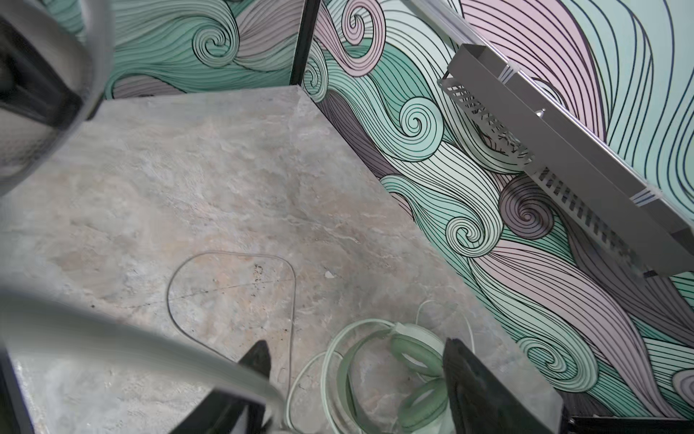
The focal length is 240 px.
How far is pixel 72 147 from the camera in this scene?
44.3cm

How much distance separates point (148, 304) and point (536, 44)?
0.756 meters

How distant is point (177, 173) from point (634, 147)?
0.817 meters

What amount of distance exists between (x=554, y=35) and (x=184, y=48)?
30.67 inches

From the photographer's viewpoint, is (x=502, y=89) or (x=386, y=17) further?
(x=386, y=17)

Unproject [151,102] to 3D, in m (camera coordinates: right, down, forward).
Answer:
(-0.475, -0.240, 0.563)

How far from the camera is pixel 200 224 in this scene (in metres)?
0.464

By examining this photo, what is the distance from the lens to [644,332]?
459mm

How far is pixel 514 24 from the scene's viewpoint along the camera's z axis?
0.439 m

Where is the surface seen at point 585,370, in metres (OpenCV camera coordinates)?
(0.517, 0.335, 0.554)

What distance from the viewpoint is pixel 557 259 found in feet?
1.711

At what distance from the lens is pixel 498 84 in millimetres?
353

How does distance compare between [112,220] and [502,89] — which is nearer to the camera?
[502,89]

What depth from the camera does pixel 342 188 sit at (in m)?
0.667

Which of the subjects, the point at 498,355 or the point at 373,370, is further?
the point at 498,355

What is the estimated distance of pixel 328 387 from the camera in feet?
1.334

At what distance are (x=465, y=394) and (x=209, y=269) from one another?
461 mm

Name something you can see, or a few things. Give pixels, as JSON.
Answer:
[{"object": "thin cable", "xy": [237, 254]}]
